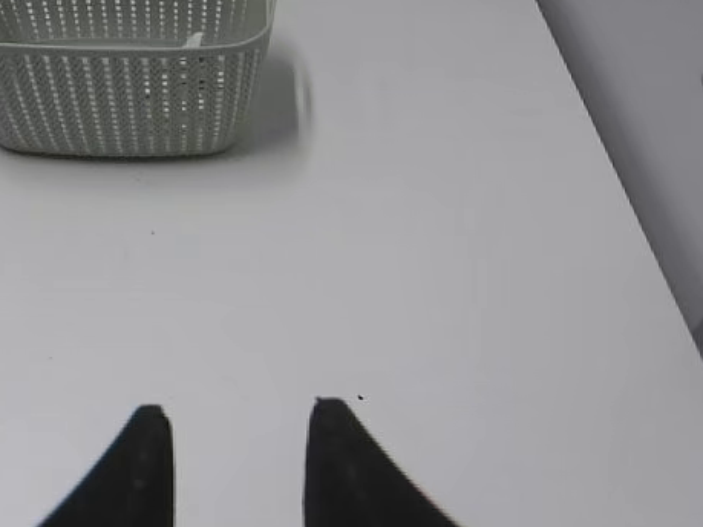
Input: Distance the end effector must still advance to draw level with the basket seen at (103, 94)? Give it in metres.
Output: approximately 0.351 m
Input: How much should the hand move in the plane normal to the approach direction to point right at the basket? Give it in metres.
Output: left by 0.075 m; up by 0.003 m
